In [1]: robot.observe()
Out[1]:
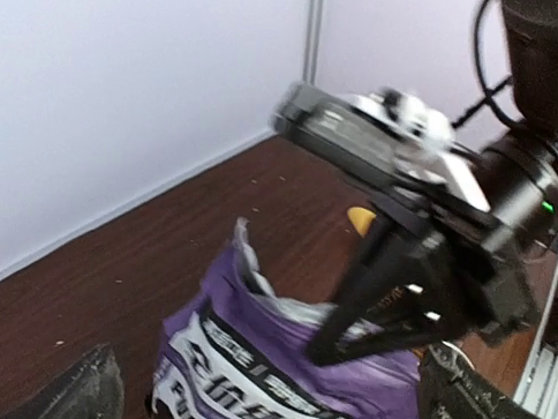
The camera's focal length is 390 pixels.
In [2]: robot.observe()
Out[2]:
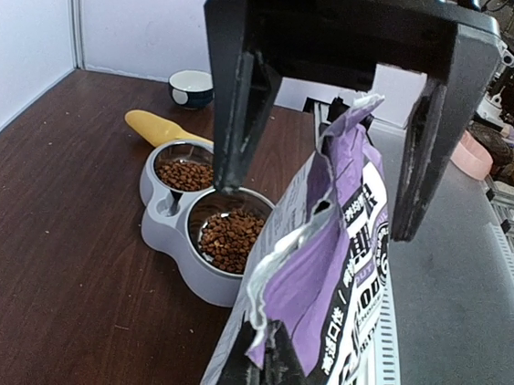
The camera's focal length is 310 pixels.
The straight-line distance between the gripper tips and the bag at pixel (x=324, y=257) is 4.9 centimeters.
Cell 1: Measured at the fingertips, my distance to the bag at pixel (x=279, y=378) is 11.8 centimeters.
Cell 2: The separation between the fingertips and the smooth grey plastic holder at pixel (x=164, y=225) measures 32.5 centimeters.
